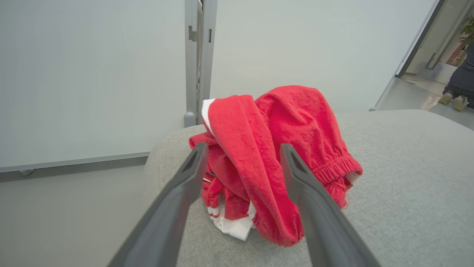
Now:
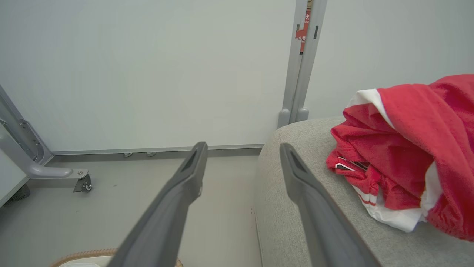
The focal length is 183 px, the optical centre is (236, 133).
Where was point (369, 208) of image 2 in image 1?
[214, 220]
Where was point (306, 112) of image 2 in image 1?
hidden
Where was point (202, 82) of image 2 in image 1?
[82, 83]
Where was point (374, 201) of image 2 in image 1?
[216, 212]
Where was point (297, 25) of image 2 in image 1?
[190, 26]
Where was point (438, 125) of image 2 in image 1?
[247, 137]
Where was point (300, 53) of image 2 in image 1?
[197, 56]
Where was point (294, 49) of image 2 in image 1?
[190, 52]
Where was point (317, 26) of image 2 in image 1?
[210, 29]
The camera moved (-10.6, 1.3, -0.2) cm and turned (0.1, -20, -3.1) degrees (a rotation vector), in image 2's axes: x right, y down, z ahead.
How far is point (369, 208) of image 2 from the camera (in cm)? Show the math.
In image 1: (214, 220)
Lens distortion: small
Without the rotation = (214, 220) rotated by (-0.1, 20, 3.1) degrees = (274, 222)
Disparity in x = 274 - 369 = -95 px
Pixels from centre = 274 - 236 = 38 px
Depth = (focal length × move right - pixels from centre × move ahead) / disparity = (183 × (-10.6) - 38 × (-0.2)) / (-95) = (-1939.8 - (-7.6)) / (-95) = -1932.2 / (-95) = 20.3 cm
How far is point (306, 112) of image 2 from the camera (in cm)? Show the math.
In image 1: hidden, so can't triangulate
Depth by eye ≈ 64.8 cm
